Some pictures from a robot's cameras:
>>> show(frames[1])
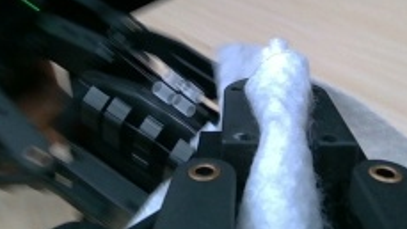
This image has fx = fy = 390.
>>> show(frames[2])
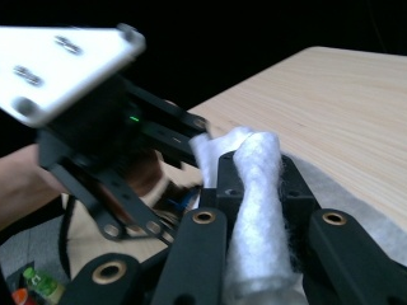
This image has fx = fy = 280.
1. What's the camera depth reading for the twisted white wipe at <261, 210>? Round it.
7 centimetres
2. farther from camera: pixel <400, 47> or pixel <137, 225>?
pixel <400, 47>
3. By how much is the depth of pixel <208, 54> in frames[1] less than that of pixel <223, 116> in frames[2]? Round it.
10 centimetres
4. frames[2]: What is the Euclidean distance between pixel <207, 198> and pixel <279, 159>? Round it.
3 centimetres
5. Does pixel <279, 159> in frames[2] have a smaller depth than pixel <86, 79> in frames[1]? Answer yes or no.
yes
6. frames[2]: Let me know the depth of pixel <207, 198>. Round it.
9 centimetres
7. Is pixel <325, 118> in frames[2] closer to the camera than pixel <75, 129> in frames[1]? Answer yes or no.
no
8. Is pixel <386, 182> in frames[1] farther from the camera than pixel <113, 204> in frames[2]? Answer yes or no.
no
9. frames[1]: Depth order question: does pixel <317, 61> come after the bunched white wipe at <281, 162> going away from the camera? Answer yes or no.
yes
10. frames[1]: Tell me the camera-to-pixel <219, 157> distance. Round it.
8 centimetres
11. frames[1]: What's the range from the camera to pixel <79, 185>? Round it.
14 centimetres
